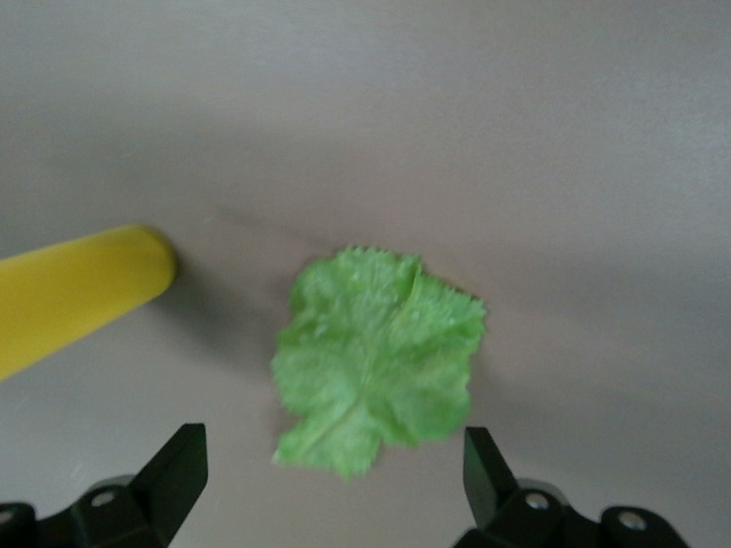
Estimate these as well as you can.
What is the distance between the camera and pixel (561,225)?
Roughly 21.8 centimeters.

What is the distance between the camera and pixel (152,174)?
Roughly 25.6 centimeters.

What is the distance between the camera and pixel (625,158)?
Roughly 20.4 centimeters.

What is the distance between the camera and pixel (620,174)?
Roughly 20.6 centimeters.

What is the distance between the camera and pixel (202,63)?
Roughly 23.1 centimeters.

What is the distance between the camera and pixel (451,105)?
Roughly 21.3 centimeters.

